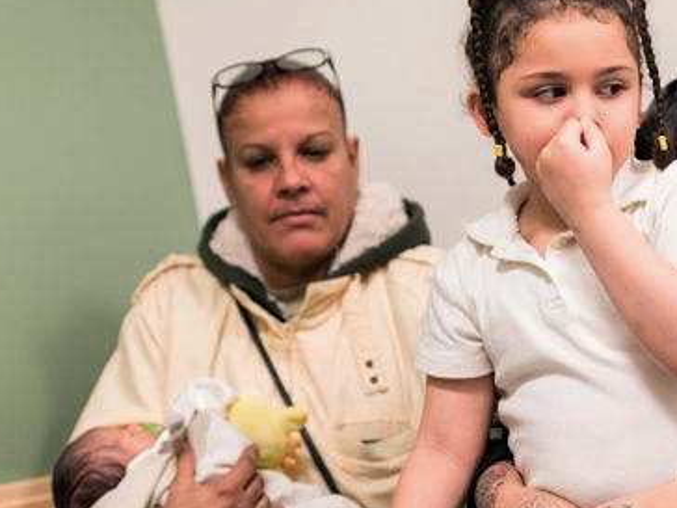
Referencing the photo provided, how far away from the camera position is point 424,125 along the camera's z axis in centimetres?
229

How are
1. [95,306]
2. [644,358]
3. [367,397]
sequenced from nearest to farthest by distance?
[644,358]
[367,397]
[95,306]

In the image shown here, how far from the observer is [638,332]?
1.27 m

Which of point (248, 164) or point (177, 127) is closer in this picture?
point (248, 164)

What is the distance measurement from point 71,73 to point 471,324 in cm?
112

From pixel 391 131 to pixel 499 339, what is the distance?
0.96 m

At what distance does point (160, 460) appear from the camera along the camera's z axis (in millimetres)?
1775

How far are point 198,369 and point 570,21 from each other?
83 centimetres

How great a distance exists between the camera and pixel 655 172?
4.71 ft

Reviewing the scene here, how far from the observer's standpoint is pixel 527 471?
1393 mm

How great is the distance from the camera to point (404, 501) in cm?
146

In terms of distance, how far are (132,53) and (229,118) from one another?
0.52 meters

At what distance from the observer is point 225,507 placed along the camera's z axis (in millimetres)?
1665

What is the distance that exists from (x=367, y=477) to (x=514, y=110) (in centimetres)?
64

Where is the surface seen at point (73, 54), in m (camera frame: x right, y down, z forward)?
(-0.45, -0.34, 2.35)

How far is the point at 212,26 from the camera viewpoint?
2.52 m

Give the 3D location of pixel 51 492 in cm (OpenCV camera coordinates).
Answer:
(-44, 36, 207)

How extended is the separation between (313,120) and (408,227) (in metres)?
0.21

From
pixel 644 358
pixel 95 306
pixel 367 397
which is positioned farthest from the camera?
pixel 95 306

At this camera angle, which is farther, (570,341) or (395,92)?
(395,92)

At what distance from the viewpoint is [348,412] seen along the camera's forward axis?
191 cm

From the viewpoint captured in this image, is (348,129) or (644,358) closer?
(644,358)

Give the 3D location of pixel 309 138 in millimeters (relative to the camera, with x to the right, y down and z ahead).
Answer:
(-42, -166, 1988)
